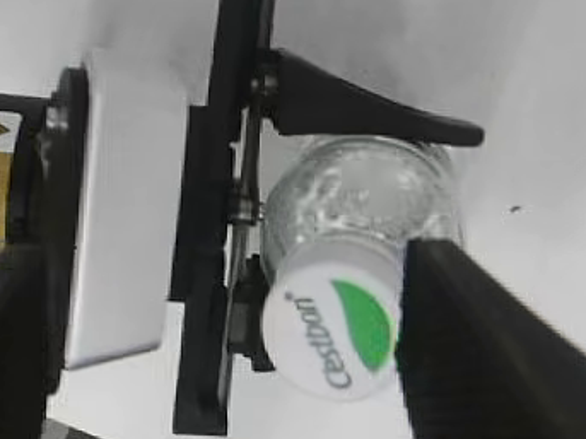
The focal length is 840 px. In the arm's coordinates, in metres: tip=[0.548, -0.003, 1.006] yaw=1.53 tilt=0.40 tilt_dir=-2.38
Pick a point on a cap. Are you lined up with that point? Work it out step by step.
Cap: at (335, 337)
Where the gripper would land: (349, 149)
Gap right in the image ≈ 0.008 m
Gap up in the image ≈ -0.027 m
Image right, in the arm's axes = (cos(yaw), sin(yaw)) = (cos(1.53), sin(1.53)) = (0.041, 0.999)
Image up, in the arm's axes = (-sin(yaw), cos(yaw)) = (-0.999, 0.041)
Move = gap right × image right + gap up × image up = 0.008 × (0.041, 0.999) + (-0.027) × (-0.999, 0.041) = (0.027, 0.007) m
Target = tip + move = (0.548, -0.003) + (0.027, 0.007) = (0.575, 0.004) m
Distance to move = √(0.027² + 0.007²) = 0.028 m
Lined up (within 0.02 m)? 0.028 ≥ 0.02, so no
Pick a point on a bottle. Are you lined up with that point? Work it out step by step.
Bottle: at (359, 200)
Where the gripper would land: (349, 149)
Gap right in the image ≈ 0.005 m
Gap up in the image ≈ -0.012 m
Image right, in the arm's axes = (cos(yaw), sin(yaw)) = (cos(1.53), sin(1.53)) = (0.041, 0.999)
Image up, in the arm's axes = (-sin(yaw), cos(yaw)) = (-0.999, 0.041)
Move = gap right × image right + gap up × image up = 0.005 × (0.041, 0.999) + (-0.012) × (-0.999, 0.041) = (0.012, 0.005) m
Target = tip + move = (0.548, -0.003) + (0.012, 0.005) = (0.560, 0.002) m
Distance to move = √(0.012² + 0.005²) = 0.013 m
Lined up (within 0.02 m)? 0.013 < 0.02, so yes
